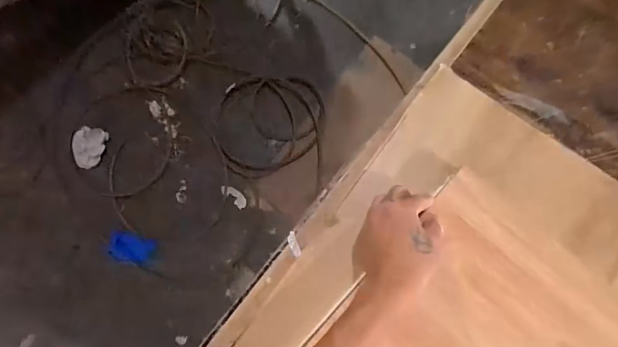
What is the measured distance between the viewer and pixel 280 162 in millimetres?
1349

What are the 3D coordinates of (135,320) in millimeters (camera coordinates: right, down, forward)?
(-584, 494, 1276)

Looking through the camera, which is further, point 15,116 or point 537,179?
point 15,116

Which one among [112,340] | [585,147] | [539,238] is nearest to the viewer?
[539,238]

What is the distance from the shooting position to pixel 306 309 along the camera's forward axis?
1.482 feet

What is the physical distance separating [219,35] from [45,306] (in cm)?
110.1

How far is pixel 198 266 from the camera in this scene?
131.4 centimetres

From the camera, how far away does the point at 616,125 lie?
50.8 cm

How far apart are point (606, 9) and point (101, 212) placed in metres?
1.365

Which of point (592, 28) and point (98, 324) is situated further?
point (98, 324)

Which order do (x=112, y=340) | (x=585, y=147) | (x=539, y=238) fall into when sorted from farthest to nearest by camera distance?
1. (x=112, y=340)
2. (x=585, y=147)
3. (x=539, y=238)

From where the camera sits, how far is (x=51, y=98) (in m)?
1.339

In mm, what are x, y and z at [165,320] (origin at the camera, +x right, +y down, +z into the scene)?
(-487, 496, 1289)

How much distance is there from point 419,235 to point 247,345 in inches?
9.14

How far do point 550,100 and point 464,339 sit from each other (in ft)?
1.021

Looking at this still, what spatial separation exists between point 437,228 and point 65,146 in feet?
4.436

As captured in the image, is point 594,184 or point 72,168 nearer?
point 594,184

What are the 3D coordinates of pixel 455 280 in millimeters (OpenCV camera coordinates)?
(158, 117, 437)

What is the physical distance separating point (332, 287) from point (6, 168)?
136.9 centimetres

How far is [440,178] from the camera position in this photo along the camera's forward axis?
0.489 meters

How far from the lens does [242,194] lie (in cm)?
132.6

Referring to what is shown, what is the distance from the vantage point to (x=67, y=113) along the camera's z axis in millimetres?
1358

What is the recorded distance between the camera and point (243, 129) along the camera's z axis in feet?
4.438
